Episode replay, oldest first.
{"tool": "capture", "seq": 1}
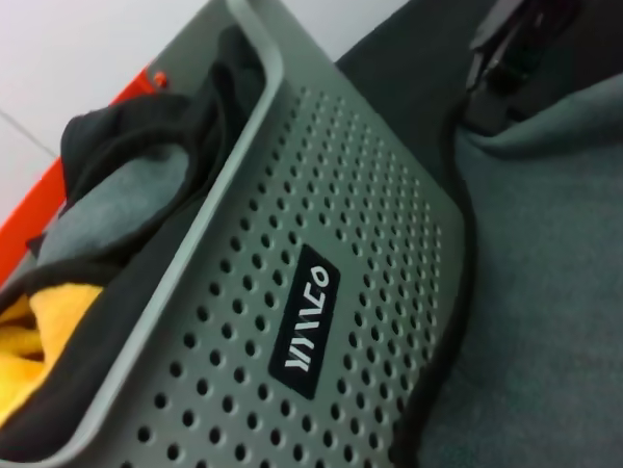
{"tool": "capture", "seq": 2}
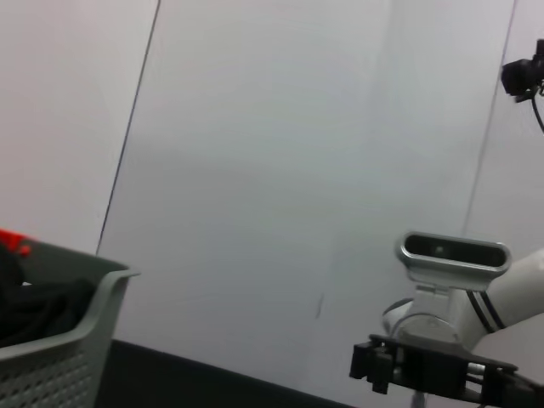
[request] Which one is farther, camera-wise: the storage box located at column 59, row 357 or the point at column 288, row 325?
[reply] point at column 288, row 325
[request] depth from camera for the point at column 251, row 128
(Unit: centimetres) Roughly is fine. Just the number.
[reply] 84
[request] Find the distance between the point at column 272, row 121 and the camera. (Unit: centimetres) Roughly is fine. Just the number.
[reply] 84
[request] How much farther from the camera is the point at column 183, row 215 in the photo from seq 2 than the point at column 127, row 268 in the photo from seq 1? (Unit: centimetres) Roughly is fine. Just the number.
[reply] 63
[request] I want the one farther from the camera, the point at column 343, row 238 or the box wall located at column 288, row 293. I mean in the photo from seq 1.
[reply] point at column 343, row 238
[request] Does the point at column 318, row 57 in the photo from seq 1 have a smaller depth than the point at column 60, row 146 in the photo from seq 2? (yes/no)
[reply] yes
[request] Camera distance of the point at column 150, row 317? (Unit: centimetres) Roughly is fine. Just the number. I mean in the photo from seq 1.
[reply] 18
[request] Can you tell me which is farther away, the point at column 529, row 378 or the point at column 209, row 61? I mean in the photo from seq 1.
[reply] point at column 209, row 61
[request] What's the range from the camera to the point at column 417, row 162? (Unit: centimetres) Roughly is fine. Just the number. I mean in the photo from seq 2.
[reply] 84
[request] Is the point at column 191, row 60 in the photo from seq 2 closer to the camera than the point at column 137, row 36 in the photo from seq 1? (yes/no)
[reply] no
